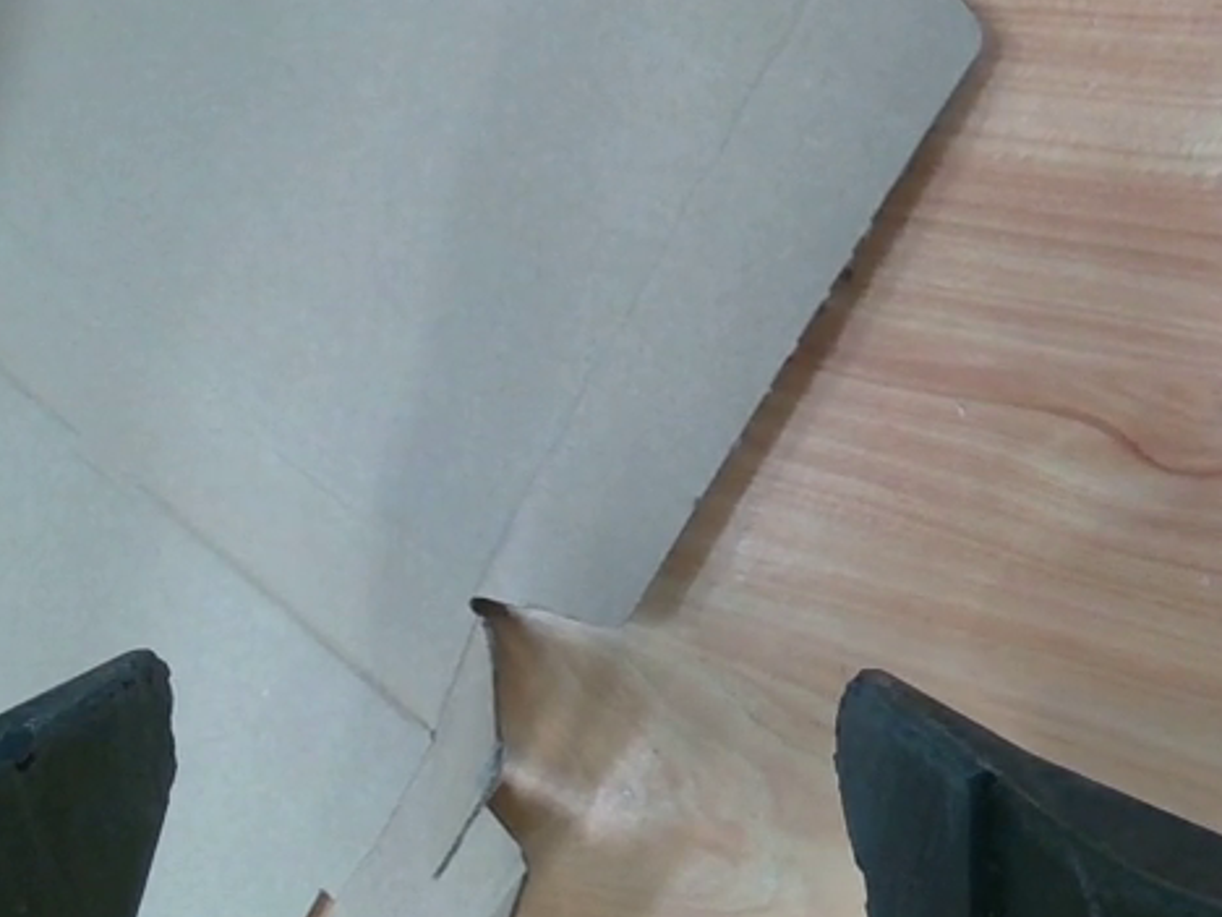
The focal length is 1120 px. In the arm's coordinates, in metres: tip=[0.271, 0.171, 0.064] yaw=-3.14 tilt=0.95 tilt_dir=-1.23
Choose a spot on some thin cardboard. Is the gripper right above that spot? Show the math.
Thin cardboard: pixel (369, 215)
Going straight down, the gripper lands at: (640, 648)
Offset right in the image ≈ -0.054 m
Offset up in the image ≈ 0.082 m
Image right, in the arm's axes = (cos(yaw), sin(yaw)) = (cos(-3.14), sin(-3.14)) = (-1.000, -0.002)
Image up, in the arm's axes = (-sin(yaw), cos(yaw)) = (0.002, -1.000)
Move = offset right · image right + offset up · image up = -0.054 · (-1.000, -0.002) + 0.082 · (0.002, -1.000) = (0.054, -0.082) m
New position = tip + move = (0.271, 0.171) + (0.054, -0.082) = (0.325, 0.089) m
Distance to move = √(0.054² + (-0.082)²) = 0.098 m
Lined up (within 0.02 m)? 0.098 ≥ 0.02, so no
